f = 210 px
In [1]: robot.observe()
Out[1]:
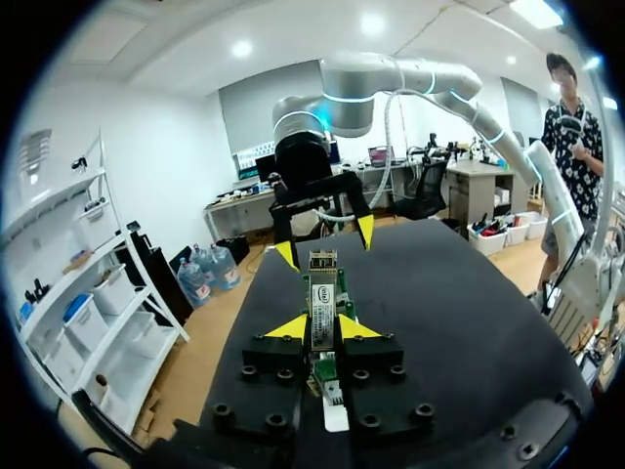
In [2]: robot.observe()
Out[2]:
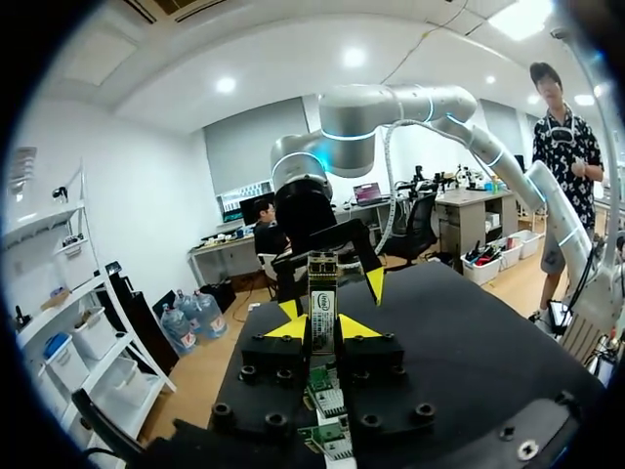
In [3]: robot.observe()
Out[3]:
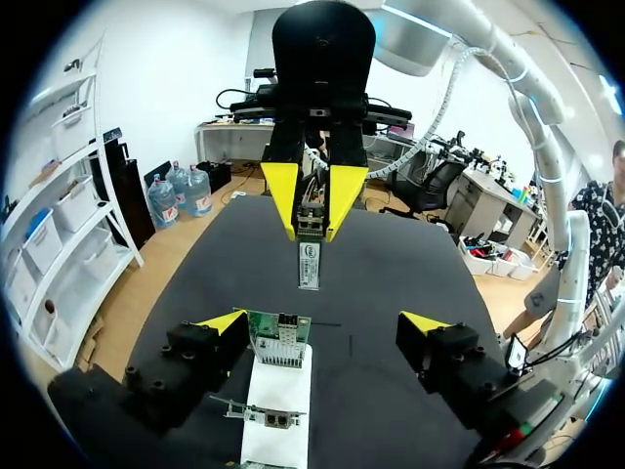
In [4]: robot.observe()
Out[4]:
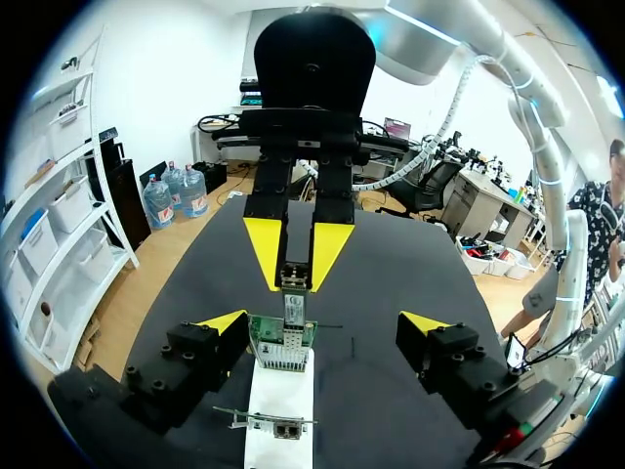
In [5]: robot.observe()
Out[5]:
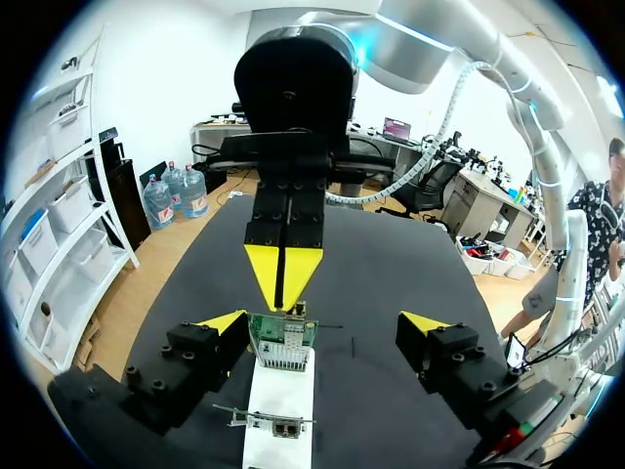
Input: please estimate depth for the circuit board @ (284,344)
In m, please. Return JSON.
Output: {"result_m": 0.17}
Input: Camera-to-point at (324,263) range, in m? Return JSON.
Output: {"result_m": 0.41}
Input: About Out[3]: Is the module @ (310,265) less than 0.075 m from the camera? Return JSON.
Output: {"result": false}
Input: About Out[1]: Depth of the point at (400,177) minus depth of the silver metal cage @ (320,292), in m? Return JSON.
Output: {"result_m": 2.70}
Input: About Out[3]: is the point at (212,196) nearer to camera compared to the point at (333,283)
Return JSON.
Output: {"result": false}
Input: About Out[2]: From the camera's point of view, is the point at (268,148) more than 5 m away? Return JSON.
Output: {"result": false}
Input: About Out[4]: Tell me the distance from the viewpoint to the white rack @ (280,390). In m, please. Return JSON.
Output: {"result_m": 0.20}
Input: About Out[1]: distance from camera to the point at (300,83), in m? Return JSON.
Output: {"result_m": 2.42}
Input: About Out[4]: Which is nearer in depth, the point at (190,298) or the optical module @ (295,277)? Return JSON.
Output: {"result": "optical module @ (295,277)"}
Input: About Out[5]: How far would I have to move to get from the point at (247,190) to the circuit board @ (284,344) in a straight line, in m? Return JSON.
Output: {"result_m": 2.35}
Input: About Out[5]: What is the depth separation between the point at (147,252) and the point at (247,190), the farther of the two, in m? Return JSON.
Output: {"result_m": 1.02}
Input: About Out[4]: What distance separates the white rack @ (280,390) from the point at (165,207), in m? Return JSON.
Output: {"result_m": 1.90}
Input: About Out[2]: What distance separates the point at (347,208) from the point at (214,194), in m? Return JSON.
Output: {"result_m": 2.26}
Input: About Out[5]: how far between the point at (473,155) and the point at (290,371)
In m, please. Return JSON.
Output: {"result_m": 2.24}
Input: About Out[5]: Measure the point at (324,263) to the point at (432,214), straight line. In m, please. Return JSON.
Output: {"result_m": 2.25}
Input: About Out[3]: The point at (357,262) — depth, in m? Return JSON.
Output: {"result_m": 0.43}
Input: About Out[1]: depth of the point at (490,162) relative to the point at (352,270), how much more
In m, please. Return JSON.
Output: {"result_m": 1.45}
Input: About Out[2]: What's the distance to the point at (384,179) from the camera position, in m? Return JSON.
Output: {"result_m": 2.93}
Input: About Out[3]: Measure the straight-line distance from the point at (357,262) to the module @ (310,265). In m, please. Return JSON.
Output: {"result_m": 0.30}
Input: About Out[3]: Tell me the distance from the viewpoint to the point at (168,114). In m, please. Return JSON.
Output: {"result_m": 1.45}
